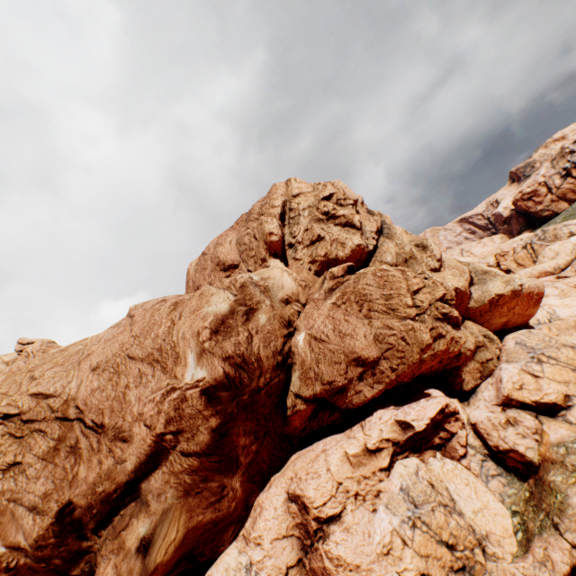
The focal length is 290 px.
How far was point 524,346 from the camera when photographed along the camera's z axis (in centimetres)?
2269

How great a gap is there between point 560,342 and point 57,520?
1327 inches

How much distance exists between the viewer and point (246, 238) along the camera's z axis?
2817cm

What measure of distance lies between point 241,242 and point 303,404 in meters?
16.3

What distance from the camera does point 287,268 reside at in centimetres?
2533

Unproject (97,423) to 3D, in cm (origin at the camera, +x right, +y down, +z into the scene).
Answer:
(-996, 708, 1506)

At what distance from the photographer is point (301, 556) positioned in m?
16.2

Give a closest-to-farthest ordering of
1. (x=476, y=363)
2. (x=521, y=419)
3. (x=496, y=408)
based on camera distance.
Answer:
1. (x=521, y=419)
2. (x=496, y=408)
3. (x=476, y=363)

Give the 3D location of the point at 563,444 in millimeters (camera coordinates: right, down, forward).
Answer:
(16567, 9378, 17297)

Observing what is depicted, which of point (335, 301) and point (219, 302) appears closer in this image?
point (219, 302)

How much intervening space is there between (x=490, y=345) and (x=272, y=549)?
71.1ft

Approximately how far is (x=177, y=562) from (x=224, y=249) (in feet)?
77.1

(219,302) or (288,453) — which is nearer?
(219,302)

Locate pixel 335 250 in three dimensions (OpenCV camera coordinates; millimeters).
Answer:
(4253, -3362, 25922)

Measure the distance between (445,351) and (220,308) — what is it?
55.7 feet

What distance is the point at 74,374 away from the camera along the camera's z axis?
671 inches

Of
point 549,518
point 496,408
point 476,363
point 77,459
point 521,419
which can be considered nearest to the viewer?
point 77,459

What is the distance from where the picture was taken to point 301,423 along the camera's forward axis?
864 inches

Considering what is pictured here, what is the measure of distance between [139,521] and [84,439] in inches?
198

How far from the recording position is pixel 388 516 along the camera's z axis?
16.8 metres

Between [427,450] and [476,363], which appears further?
[476,363]

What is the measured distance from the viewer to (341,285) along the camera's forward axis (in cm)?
2334

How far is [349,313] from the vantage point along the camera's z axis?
69.3ft
